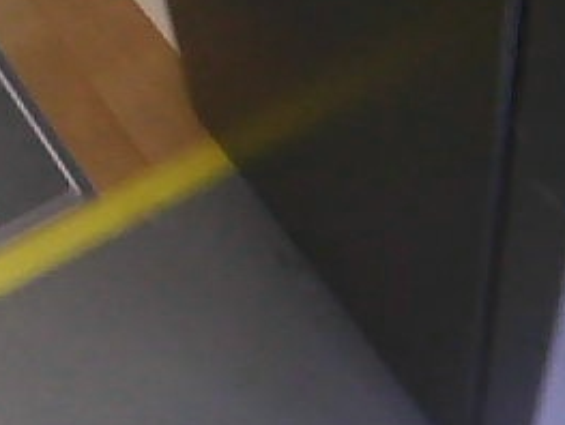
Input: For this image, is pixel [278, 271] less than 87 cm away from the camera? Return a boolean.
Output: false
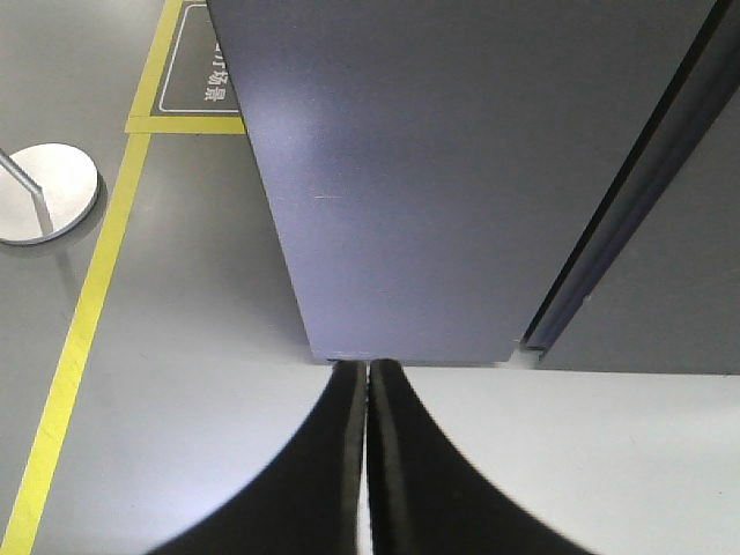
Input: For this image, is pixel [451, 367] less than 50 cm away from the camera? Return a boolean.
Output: false
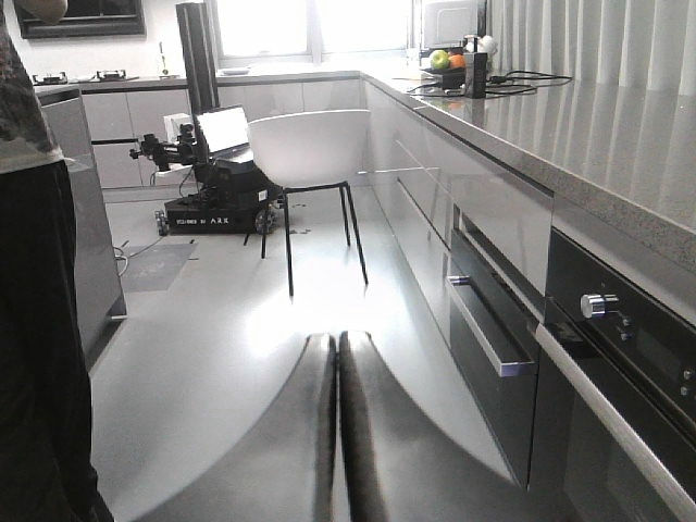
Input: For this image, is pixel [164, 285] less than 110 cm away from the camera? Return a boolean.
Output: false
